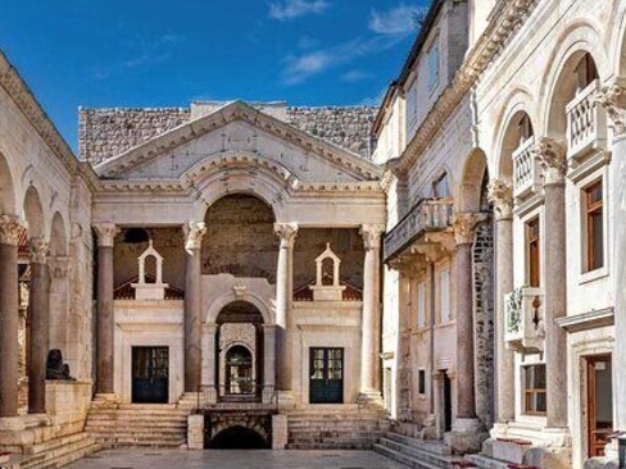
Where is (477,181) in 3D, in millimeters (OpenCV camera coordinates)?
(3918, -1274, 26958)

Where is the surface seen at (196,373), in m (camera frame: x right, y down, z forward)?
(-3.92, 4.70, 37.47)

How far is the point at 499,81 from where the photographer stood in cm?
2340

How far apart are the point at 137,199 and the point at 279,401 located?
28.3 ft

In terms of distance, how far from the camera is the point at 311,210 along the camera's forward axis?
38.8 metres

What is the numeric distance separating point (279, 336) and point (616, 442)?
23.0 metres

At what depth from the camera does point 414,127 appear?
34.6 m

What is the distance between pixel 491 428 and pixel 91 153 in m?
25.7

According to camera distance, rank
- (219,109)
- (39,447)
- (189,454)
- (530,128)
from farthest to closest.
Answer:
1. (219,109)
2. (189,454)
3. (39,447)
4. (530,128)

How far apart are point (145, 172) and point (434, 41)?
12.6 meters

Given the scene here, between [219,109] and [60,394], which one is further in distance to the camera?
[219,109]

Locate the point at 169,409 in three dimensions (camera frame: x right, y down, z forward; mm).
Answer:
(-4732, 5801, 36667)

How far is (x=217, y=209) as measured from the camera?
43.0 meters

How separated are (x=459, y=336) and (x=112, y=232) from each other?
1648 cm

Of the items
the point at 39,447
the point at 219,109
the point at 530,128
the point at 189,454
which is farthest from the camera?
the point at 219,109

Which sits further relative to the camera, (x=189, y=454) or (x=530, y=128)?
(x=189, y=454)

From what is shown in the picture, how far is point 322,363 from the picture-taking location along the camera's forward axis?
40.0m

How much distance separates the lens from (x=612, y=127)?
16.6 m

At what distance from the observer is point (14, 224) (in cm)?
2657

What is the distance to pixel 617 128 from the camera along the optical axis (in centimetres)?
1642

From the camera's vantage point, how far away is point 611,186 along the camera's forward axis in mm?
16909

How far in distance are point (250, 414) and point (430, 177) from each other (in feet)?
32.8

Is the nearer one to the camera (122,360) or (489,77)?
(489,77)
